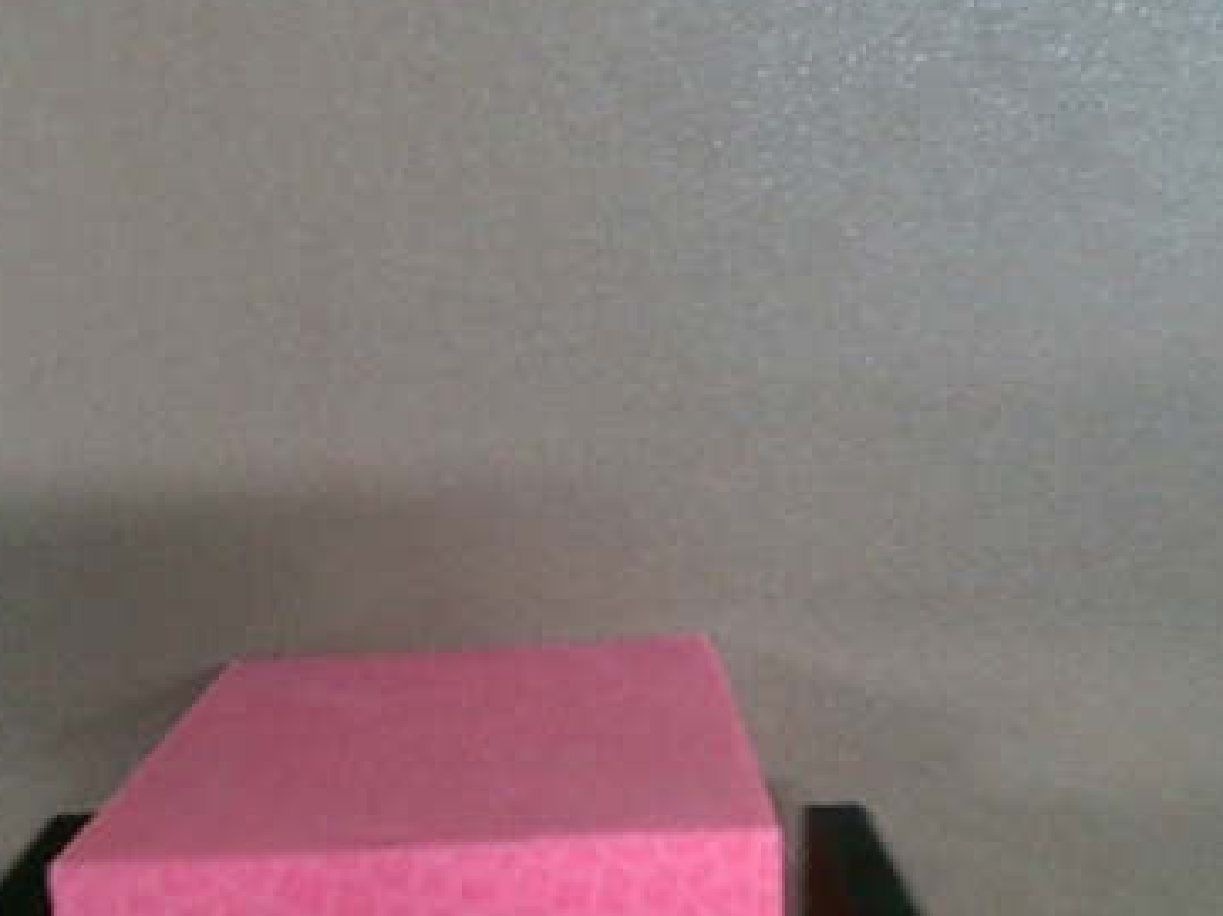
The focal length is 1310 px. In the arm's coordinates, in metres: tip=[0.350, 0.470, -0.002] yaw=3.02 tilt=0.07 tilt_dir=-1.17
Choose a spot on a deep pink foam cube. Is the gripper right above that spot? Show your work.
Deep pink foam cube: at (426, 910)
Spot straight below the gripper: (464, 836)
Offset right in the picture ~ 0.003 m
Offset up in the picture ~ 0.018 m (as if seen from straight overhead; perspective puts the point's pixel below the landing spot)
Picture right, in the arm's axes = (cos(yaw), sin(yaw)) = (cos(3.02), sin(3.02)) = (-0.993, 0.121)
Picture up, in the arm's axes = (-sin(yaw), cos(yaw)) = (-0.121, -0.993)
Move = offset right * picture right + offset up * picture up = 0.003 * (-0.993, 0.121) + 0.018 * (-0.121, -0.993) = (-0.005, -0.018) m
Goal = tip + move = (0.350, 0.470) + (-0.005, -0.018) = (0.345, 0.452) m
Length of the move = sqrt((-0.005)**2 + (-0.018)**2) = 0.019 m
Lined up (within 0.02 m)? 0.019 < 0.02, so yes
